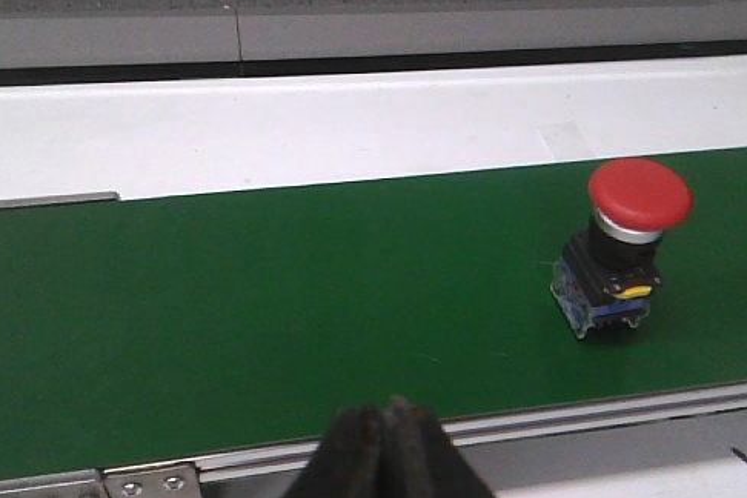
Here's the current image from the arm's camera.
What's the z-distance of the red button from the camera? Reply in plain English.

Judging by eye, the red button is 29 centimetres from the camera.

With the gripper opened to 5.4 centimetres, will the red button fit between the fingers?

yes

